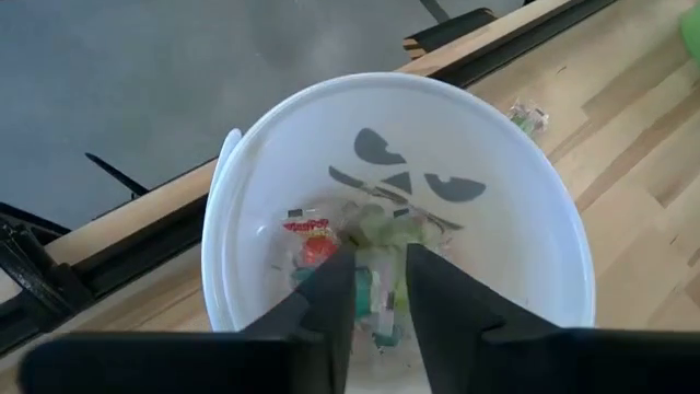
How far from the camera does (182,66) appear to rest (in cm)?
121.4

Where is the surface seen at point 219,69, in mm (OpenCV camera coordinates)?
(-466, -458, 1236)

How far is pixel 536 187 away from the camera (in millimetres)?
157

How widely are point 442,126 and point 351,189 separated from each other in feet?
0.26

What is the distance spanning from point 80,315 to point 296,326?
0.21 m

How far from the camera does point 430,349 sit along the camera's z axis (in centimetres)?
8.2

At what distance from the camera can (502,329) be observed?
0.06m

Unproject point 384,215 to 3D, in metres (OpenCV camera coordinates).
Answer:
(0.020, 0.009, 0.224)

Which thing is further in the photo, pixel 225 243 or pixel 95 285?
pixel 95 285

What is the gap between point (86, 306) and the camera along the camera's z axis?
18.5 centimetres

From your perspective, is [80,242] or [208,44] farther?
[208,44]

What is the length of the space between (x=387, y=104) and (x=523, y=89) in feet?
0.71

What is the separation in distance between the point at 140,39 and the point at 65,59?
9.33 inches

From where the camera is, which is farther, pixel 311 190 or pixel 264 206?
pixel 311 190

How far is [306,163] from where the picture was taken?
18.2 cm

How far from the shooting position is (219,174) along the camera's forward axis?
0.408ft

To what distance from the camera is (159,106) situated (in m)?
1.15
